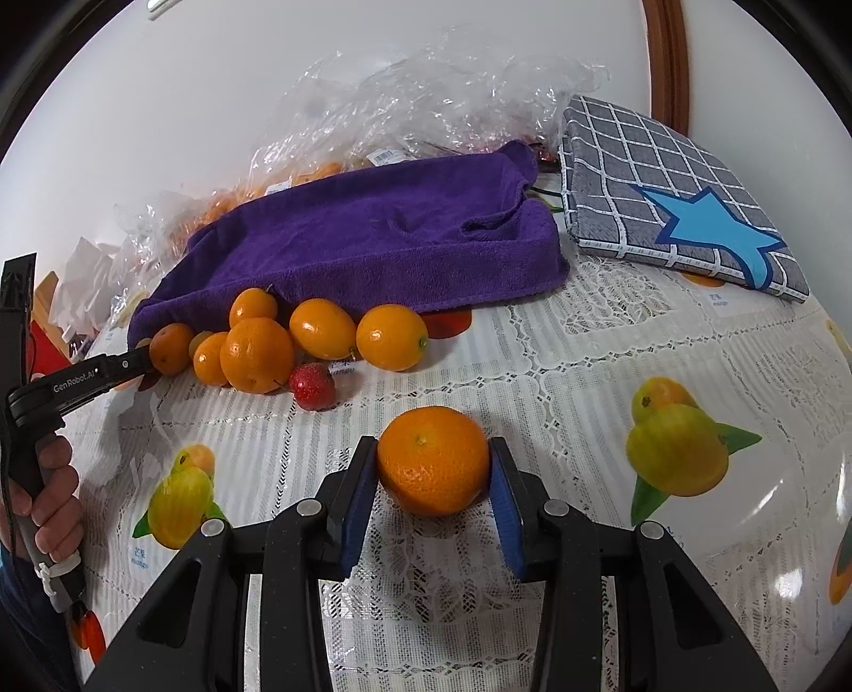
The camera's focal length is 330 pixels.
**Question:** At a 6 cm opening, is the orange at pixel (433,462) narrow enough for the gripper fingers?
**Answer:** yep

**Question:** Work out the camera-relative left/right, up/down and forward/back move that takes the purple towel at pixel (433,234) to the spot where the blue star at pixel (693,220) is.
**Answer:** right: 21.9 cm, up: 2.1 cm, back: 4.9 cm

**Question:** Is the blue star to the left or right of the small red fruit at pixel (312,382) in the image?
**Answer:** right

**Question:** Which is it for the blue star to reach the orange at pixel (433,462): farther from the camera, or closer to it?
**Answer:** closer

